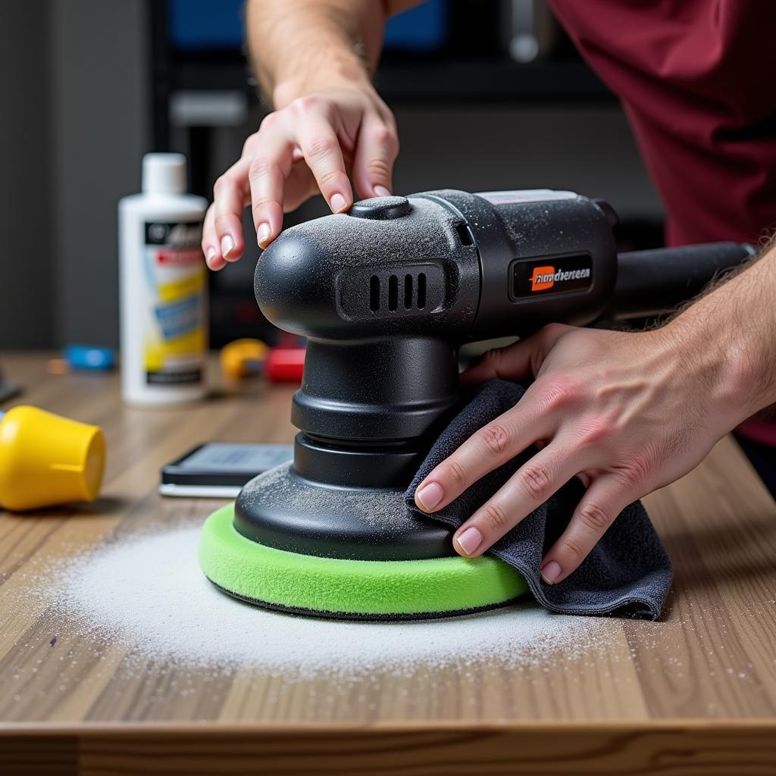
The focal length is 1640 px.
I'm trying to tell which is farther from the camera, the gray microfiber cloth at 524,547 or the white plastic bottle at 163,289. The farther one is the white plastic bottle.
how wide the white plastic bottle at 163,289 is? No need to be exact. Something like 6 centimetres.
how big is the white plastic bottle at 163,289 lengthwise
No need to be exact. It measures roughly 19 centimetres.
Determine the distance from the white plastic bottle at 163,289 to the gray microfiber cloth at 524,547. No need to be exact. Roughly 49 centimetres in a straight line.
